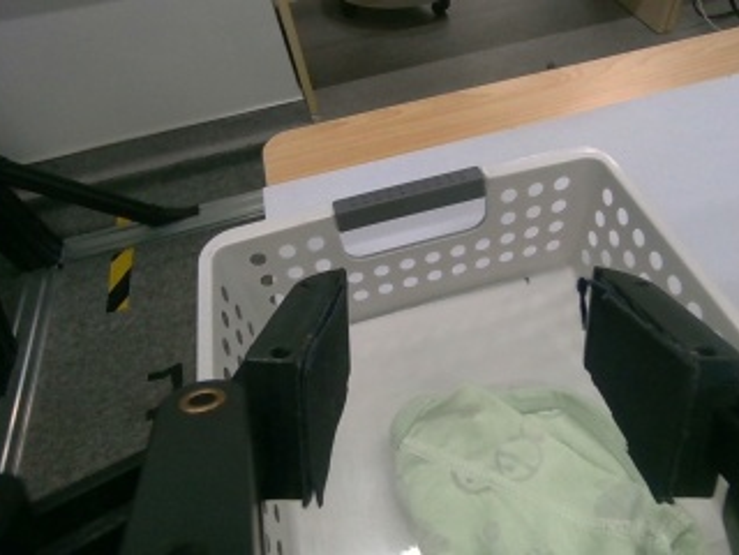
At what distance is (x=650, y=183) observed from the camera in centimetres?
33.7

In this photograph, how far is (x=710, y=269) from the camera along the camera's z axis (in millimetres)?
288

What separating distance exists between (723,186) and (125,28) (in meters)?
1.281

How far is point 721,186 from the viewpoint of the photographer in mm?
325

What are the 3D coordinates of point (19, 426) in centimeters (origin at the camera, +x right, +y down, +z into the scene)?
(-67.1, 28.8, 103.1)

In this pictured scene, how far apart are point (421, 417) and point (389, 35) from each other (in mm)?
1721

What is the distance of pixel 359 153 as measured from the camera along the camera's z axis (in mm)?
434

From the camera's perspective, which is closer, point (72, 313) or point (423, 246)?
point (423, 246)

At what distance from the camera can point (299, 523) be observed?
0.237 metres

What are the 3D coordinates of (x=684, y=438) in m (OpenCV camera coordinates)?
(0.047, 0.024, 0.071)

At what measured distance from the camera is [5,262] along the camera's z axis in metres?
1.301

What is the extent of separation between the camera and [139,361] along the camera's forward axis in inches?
42.08

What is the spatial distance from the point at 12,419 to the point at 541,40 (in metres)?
1.711

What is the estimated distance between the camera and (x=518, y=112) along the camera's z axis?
0.438 metres

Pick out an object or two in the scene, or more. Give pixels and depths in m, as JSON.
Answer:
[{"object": "cloth", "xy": [527, 475], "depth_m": 0.219}]

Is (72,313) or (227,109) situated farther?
(227,109)

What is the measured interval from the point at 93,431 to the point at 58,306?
0.350 metres

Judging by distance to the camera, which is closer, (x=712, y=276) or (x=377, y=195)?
(x=377, y=195)
